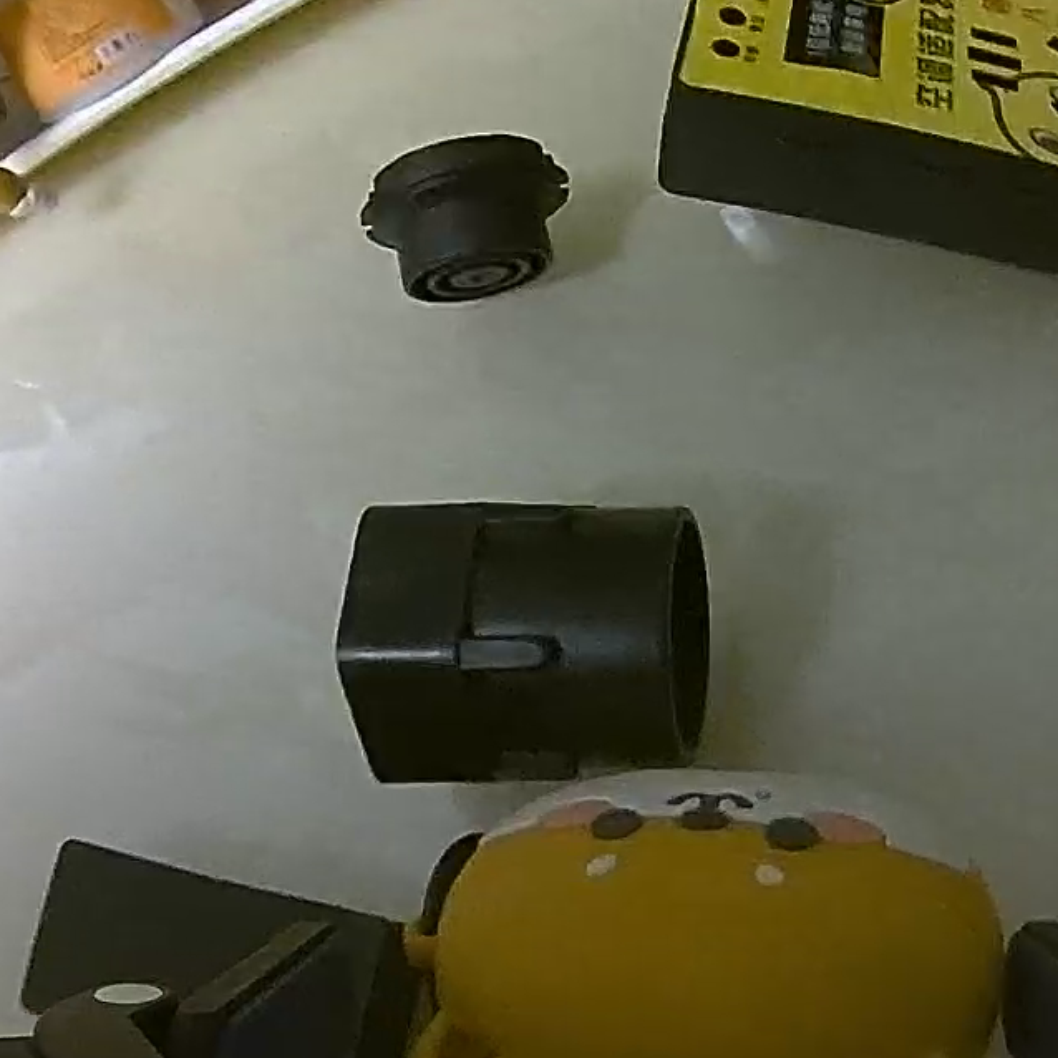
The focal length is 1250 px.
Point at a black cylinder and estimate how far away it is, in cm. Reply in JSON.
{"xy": [529, 645], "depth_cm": 16.5}
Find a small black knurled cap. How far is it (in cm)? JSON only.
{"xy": [471, 223], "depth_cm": 21.9}
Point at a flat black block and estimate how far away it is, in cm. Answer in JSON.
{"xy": [156, 936], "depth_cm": 18.4}
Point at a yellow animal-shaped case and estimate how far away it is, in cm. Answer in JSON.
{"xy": [720, 985], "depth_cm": 12.9}
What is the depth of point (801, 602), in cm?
20.2
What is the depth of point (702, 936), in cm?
13.2
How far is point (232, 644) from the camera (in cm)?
22.4
